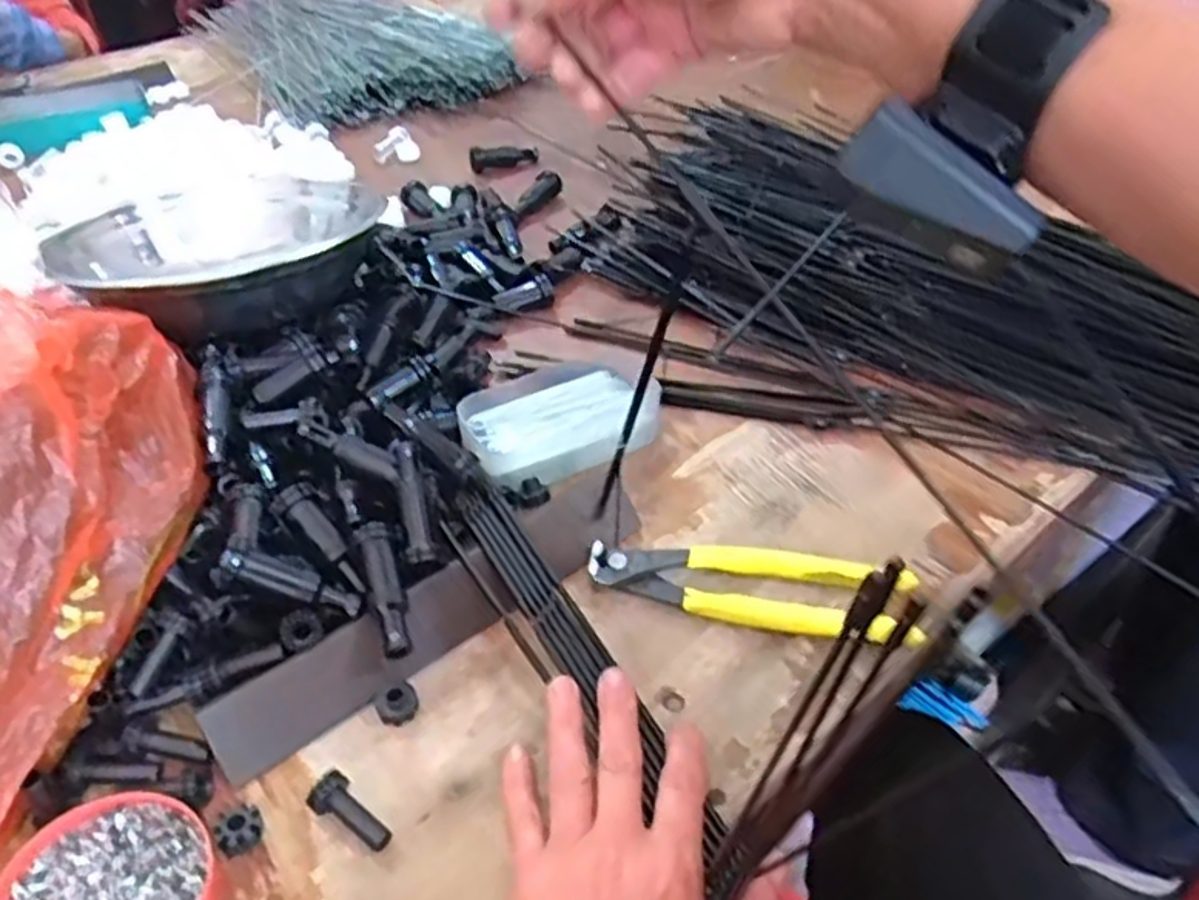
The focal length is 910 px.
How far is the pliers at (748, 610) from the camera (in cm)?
47.4
